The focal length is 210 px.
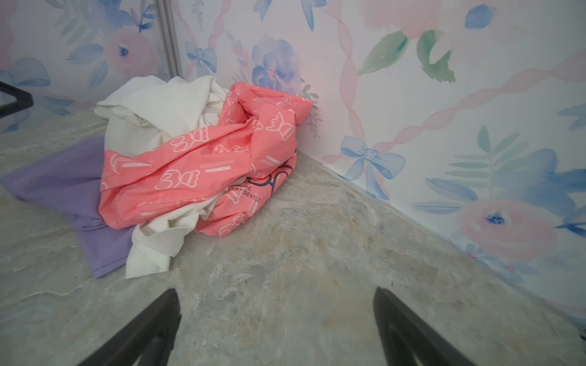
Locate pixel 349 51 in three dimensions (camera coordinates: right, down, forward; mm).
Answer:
(140, -238, 397)

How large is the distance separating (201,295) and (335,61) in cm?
46.9

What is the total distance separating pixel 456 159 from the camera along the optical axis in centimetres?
38.2

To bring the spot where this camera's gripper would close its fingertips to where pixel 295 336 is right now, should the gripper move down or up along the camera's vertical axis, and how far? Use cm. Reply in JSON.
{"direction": "down", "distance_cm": 15.5}

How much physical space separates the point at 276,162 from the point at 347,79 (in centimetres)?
22.2

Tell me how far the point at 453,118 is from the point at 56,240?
681mm

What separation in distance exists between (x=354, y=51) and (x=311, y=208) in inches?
11.87

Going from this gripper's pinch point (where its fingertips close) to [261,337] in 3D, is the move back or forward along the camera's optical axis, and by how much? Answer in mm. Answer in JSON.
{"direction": "forward", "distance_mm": 191}

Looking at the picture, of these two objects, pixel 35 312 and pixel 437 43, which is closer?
pixel 35 312

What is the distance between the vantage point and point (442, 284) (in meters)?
0.379

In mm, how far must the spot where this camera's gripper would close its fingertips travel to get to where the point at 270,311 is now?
250

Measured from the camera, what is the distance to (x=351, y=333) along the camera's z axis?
0.305m

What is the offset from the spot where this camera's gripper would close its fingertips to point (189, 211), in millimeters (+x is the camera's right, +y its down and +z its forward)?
(-138, -8, 230)

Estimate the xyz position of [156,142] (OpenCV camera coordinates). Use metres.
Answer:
(-0.237, -0.074, 0.402)

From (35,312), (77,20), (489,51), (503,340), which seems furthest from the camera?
(77,20)

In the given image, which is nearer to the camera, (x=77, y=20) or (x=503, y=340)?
(x=503, y=340)

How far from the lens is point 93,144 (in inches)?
15.59

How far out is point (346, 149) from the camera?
0.504m

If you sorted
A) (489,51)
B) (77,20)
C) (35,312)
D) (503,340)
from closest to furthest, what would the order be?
1. (35,312)
2. (489,51)
3. (503,340)
4. (77,20)

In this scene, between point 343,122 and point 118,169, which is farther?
point 343,122

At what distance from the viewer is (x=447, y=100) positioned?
0.348 meters

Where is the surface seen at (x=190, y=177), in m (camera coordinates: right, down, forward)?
(-0.144, -0.008, 0.340)

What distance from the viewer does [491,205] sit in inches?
15.13

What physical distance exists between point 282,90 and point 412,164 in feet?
1.127

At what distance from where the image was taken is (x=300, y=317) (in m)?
0.308

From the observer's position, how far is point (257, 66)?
53.4 centimetres

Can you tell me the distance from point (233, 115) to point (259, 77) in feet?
0.591
